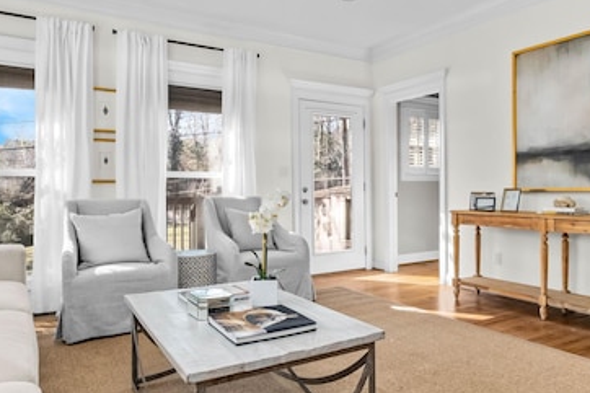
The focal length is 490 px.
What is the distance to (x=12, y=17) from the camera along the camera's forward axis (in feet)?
13.6

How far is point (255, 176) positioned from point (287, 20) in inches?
63.3

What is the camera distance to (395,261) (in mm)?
5714

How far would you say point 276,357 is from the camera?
1652mm

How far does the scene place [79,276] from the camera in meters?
3.38

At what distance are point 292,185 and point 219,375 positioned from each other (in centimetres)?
396

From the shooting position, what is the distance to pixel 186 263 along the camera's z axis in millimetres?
4053

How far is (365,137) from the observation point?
5.86 m

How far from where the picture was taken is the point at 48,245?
417 centimetres

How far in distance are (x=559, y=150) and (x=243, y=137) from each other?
9.59 ft

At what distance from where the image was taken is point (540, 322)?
11.4 feet

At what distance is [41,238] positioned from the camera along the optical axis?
4.16m

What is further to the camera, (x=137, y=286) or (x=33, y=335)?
(x=137, y=286)

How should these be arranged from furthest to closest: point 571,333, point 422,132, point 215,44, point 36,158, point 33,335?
point 422,132, point 215,44, point 36,158, point 571,333, point 33,335

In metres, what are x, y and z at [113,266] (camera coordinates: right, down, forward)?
(-1.21, 0.47, 3.52)

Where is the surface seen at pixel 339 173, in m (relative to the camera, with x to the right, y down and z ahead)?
(0.55, -0.28, 5.80)

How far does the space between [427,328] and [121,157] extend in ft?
9.64

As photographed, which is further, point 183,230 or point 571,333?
point 183,230

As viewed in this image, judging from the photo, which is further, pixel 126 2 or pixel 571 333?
pixel 126 2

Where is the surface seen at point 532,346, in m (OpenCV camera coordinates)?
(1.47, 0.92, 2.94)

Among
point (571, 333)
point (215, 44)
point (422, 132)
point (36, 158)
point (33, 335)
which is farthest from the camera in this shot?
point (422, 132)

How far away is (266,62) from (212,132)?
974 millimetres

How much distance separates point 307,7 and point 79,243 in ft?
9.14
